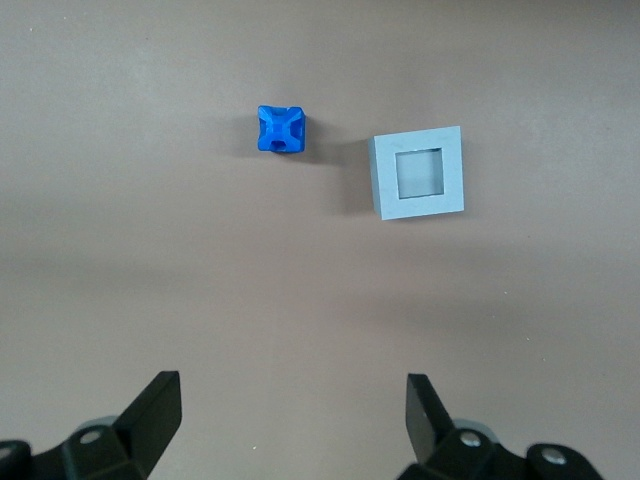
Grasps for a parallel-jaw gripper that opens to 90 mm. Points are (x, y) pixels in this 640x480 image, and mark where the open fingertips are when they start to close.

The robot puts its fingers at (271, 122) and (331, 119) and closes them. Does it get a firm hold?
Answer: No

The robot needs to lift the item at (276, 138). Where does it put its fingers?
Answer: [[252, 129], [314, 132]]

